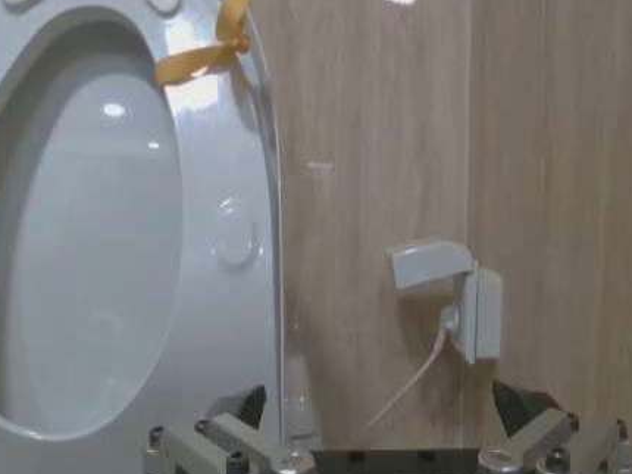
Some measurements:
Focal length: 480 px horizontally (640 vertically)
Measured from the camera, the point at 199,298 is 411 mm away.
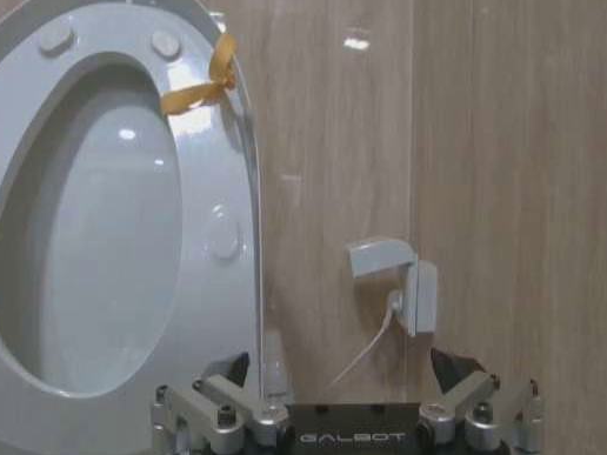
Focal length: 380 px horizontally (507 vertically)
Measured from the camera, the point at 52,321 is 458 mm away.
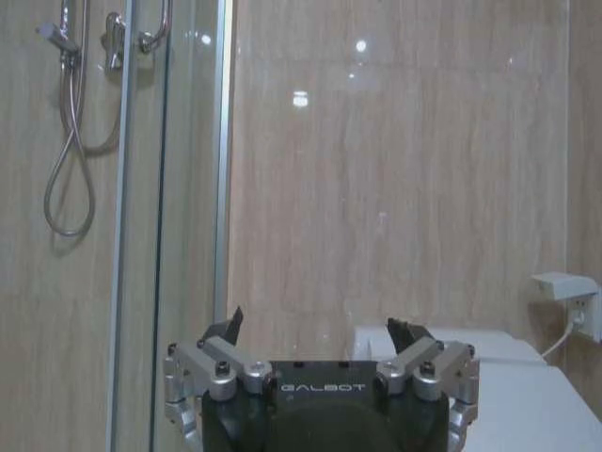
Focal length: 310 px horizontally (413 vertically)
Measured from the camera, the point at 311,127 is 953 mm away.
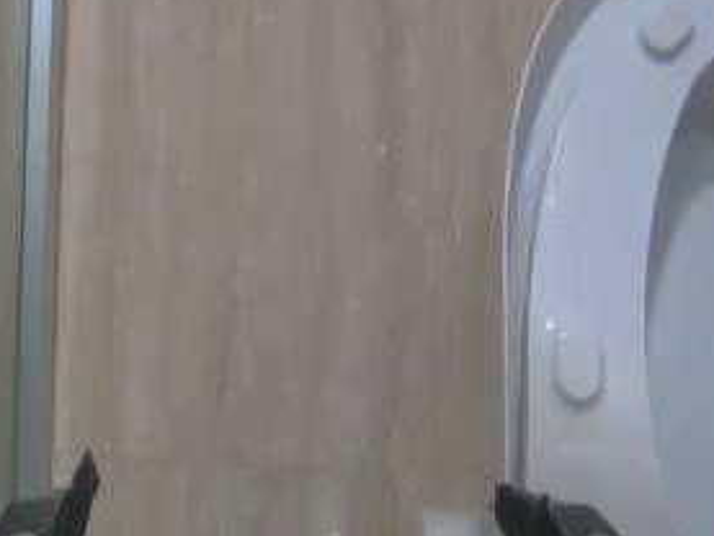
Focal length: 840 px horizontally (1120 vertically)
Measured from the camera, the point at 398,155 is 893 mm away.
